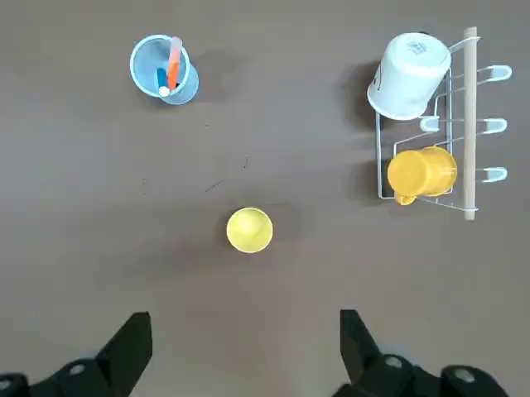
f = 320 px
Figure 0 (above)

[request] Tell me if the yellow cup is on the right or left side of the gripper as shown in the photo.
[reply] right
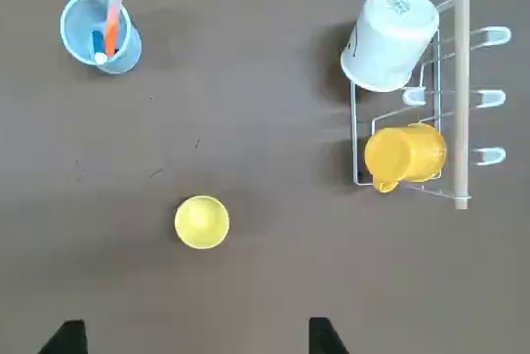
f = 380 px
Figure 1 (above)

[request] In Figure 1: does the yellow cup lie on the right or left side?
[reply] right
